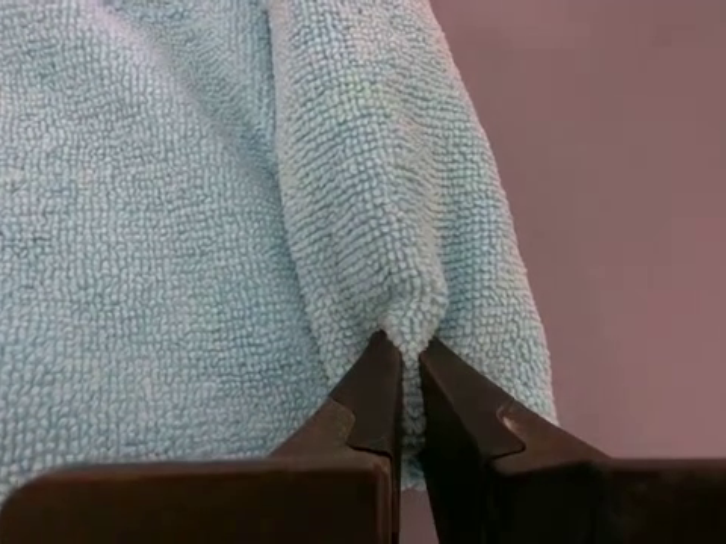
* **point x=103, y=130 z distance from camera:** 13.4 cm.
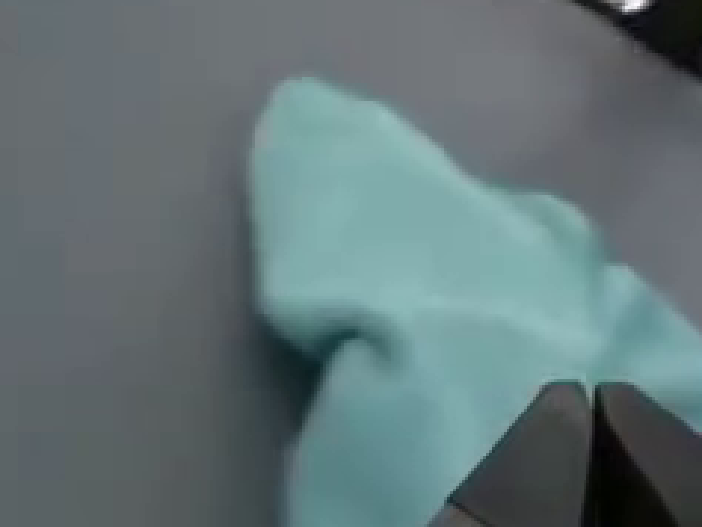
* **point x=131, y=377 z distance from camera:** 27.0 cm.
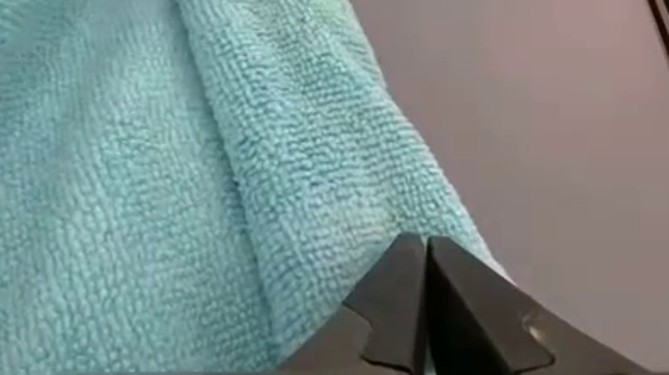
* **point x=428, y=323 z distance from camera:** 9.2 cm.
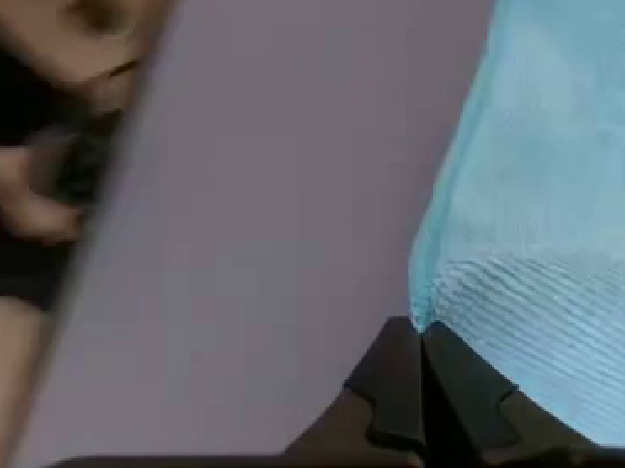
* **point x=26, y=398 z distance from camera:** 37.8 cm.
